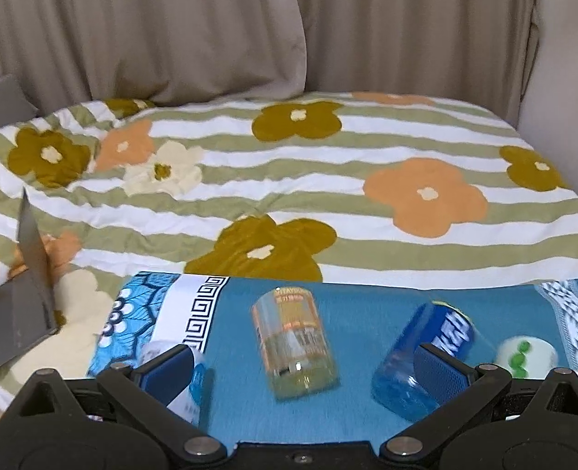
The 3D distance between the spot at (566, 193) and the spot at (133, 40) comes to 59 inches.
From the camera's viewpoint, the closer of the spot at (472, 149) and the spot at (566, 193) is the spot at (566, 193).
The spot at (133, 40) lies at roughly 42 inches from the camera.
The spot at (472, 149) and the spot at (273, 263) are 26 inches apart.
A straight line from the spot at (121, 232) to the spot at (184, 432) would be 30 inches long.
